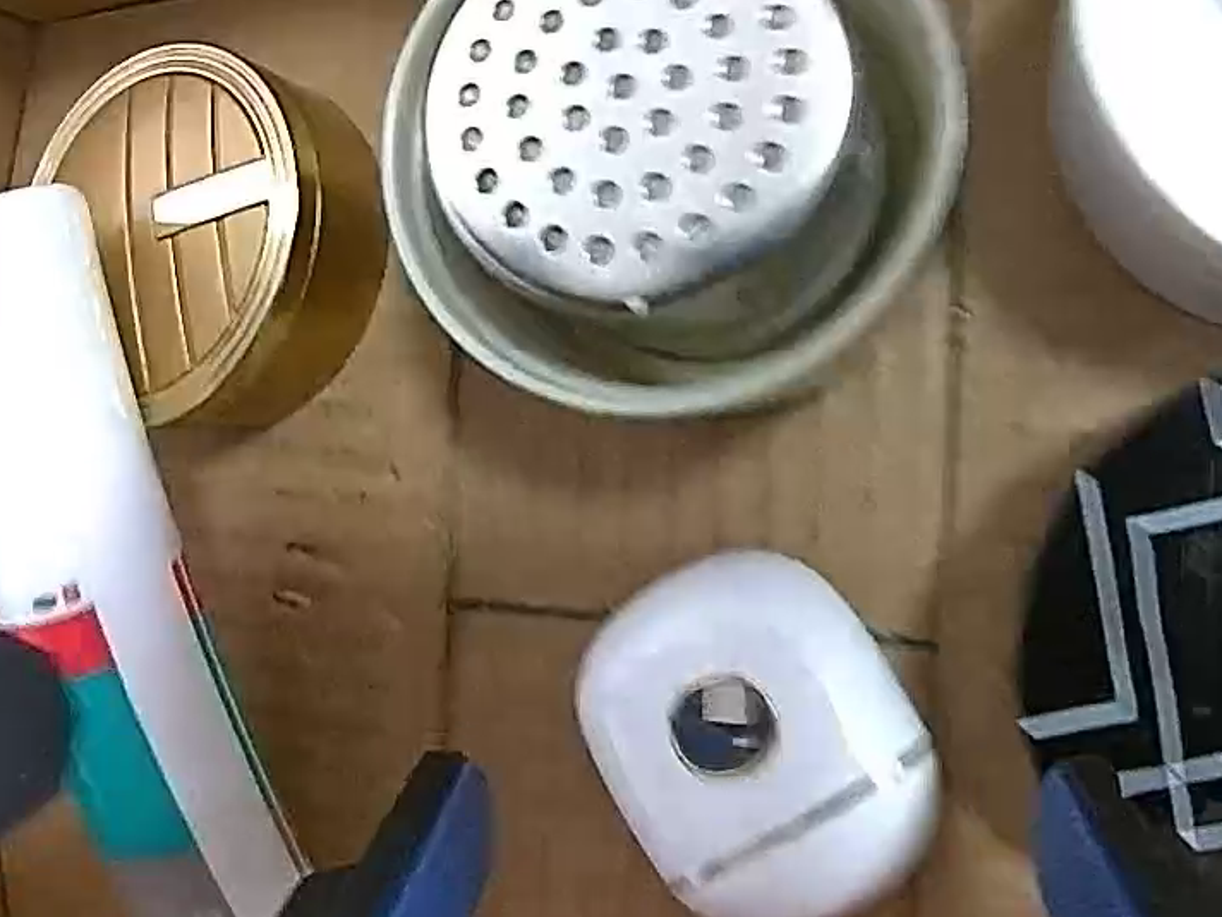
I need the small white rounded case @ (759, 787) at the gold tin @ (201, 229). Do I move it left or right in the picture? Left
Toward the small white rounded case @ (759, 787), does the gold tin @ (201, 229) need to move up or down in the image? Down
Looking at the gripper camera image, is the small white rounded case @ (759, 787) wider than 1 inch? Yes
